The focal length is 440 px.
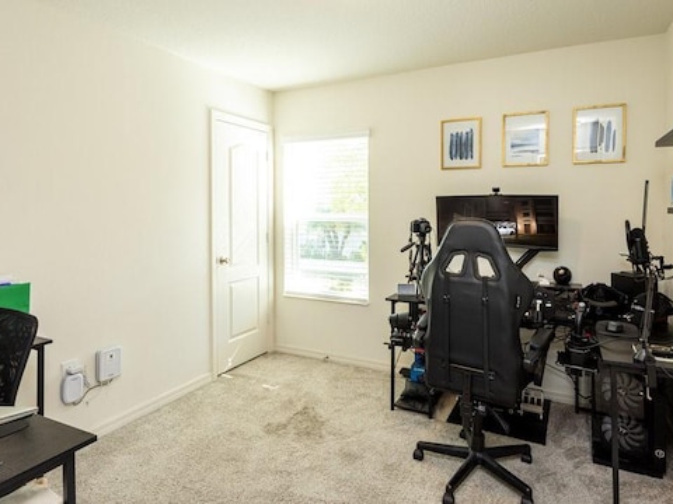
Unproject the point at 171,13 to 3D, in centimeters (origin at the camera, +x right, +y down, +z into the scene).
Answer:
(-97, -141, 270)

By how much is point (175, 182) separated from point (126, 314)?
1030 millimetres

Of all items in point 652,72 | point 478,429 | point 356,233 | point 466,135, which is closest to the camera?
point 478,429

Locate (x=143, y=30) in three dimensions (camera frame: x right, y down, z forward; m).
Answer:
(-1.23, -1.43, 2.95)

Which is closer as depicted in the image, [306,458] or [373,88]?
[306,458]

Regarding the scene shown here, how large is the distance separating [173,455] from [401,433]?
4.47 ft

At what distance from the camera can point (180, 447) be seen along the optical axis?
107 inches

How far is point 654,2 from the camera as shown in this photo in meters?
2.37

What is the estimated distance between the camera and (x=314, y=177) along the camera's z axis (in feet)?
14.0

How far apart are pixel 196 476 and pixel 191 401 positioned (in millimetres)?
1075

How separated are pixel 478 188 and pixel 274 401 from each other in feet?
7.46

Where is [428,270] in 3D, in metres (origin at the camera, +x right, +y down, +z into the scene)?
(0.46, 0.09, 2.18)

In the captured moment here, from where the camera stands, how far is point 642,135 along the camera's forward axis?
285 cm

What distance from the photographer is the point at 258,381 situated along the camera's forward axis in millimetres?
3745

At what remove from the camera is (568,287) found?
2910mm

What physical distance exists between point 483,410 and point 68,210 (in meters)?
2.64

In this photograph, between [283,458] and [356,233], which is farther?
[356,233]

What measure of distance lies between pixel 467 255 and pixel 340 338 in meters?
2.38

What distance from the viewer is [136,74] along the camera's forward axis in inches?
123

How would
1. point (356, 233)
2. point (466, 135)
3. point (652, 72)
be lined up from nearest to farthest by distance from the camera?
point (652, 72)
point (466, 135)
point (356, 233)

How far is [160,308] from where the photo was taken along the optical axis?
134 inches

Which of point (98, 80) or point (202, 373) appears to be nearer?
point (98, 80)

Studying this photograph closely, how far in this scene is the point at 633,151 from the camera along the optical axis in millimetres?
2880
